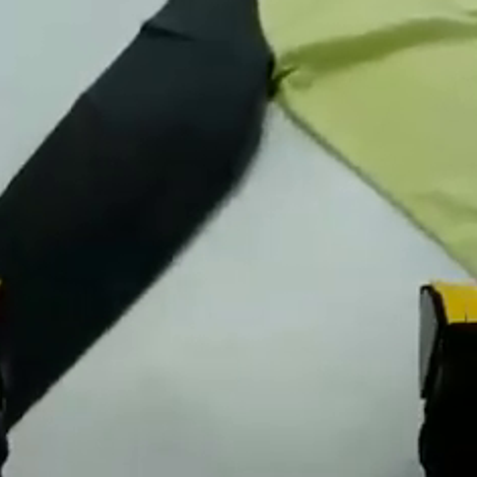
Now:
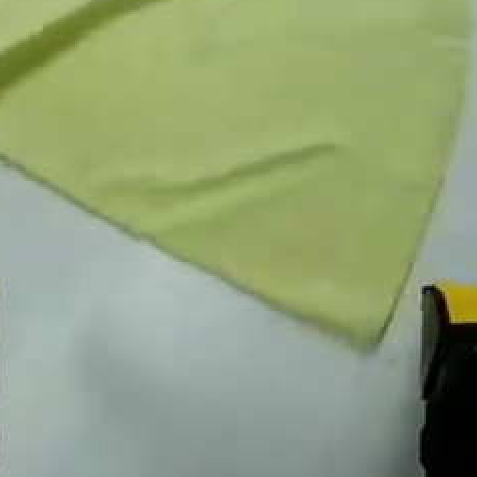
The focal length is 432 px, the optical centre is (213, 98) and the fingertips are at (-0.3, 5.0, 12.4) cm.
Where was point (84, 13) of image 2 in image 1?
[402, 30]
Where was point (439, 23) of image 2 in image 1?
out of view
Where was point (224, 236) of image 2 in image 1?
out of view
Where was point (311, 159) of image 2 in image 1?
out of view
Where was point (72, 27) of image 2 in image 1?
[389, 39]
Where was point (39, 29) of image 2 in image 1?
[363, 32]
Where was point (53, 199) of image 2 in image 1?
[364, 189]
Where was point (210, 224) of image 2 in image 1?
out of view
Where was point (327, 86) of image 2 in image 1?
out of view
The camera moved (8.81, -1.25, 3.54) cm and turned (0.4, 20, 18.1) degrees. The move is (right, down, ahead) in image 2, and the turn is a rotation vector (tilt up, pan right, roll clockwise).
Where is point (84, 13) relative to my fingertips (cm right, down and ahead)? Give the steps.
Match in image 1: (402, 30)
Lens distortion: too large to triangulate
Estimated depth ≈ 25.4 cm
Right of the camera ≈ -8.0 cm
Down from the camera ≈ -5.2 cm
Offset = (right, down, depth) − fingertips = (-8.0, -5.2, 25.4) − (-0.3, 5.0, 12.4) = (-7.7, -10.2, 13.0) cm
If I closed now, would that point be between the fingertips? no
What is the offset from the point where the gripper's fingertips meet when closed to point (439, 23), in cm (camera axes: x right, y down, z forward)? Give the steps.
Match in image 1: out of view, so can't triangulate
Estimated depth ≈ 23.3 cm
Right of the camera ≈ 13.6 cm
Down from the camera ≈ -4.5 cm
Offset = (right, down, depth) − fingertips = (13.6, -4.5, 23.3) − (-0.3, 5.0, 12.4) = (13.9, -9.5, 10.9) cm
If I closed now, would that point be between the fingertips? no
